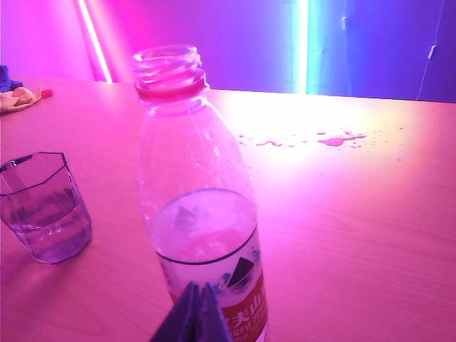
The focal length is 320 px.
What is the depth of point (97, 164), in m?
0.536
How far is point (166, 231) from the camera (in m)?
0.171
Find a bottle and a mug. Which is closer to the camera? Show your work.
Bottle: at (196, 206), depth ≈ 16.6 cm
Mug: at (45, 206), depth ≈ 31.7 cm
Compare the depths: 16.6 < 31.7
Closer to the camera: bottle
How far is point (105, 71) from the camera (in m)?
2.519
